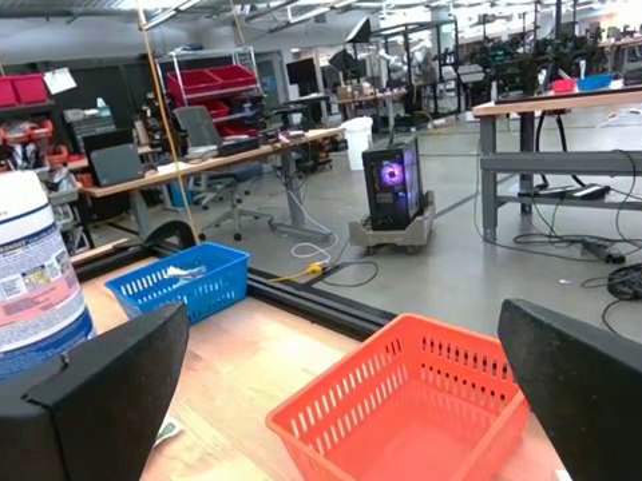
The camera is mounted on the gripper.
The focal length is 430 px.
1. The gripper tips — how far from the orange tray located at (397,393) (meters)?
0.261 m
